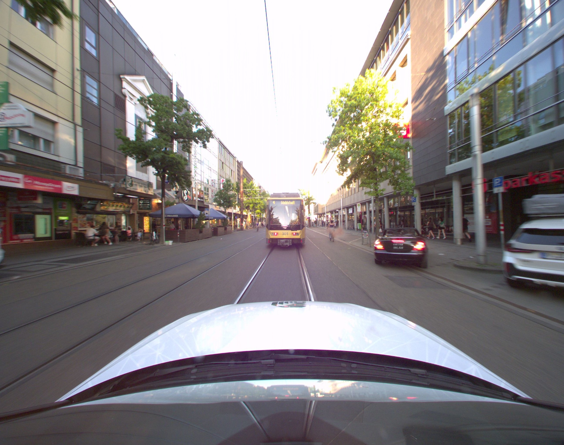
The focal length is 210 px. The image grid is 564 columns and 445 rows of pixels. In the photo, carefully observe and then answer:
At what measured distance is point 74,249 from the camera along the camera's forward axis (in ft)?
38.8

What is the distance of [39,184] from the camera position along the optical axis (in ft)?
30.4

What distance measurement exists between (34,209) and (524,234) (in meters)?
19.7

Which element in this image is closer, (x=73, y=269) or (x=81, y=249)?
(x=73, y=269)

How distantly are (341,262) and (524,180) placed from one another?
27.5 ft

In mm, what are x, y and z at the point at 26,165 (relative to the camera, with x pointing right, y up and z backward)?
(-11036, 2340, -8990)

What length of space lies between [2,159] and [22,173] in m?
2.07

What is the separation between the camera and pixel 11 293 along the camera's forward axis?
16.1 feet

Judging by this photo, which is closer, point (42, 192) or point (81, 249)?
point (42, 192)

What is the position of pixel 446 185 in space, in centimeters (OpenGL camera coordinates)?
(1150, 257, -1516)

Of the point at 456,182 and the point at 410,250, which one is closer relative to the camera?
the point at 410,250

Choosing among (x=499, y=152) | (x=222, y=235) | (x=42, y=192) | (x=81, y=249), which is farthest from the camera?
(x=222, y=235)

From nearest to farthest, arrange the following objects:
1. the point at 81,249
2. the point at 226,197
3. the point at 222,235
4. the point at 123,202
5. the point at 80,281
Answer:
the point at 80,281, the point at 81,249, the point at 123,202, the point at 222,235, the point at 226,197

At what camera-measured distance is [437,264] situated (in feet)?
24.7

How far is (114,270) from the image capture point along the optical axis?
7095mm

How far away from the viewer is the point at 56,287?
5.25m

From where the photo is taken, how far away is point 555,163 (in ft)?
31.9

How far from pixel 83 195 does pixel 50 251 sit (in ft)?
10.7

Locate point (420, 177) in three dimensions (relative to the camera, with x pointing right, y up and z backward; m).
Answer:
(9.55, 3.08, -14.94)

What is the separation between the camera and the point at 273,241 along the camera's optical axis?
41.3 ft

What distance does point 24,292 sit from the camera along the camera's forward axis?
4914 mm

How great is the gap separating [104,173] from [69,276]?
12.5 m

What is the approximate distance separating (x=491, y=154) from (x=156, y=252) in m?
17.1
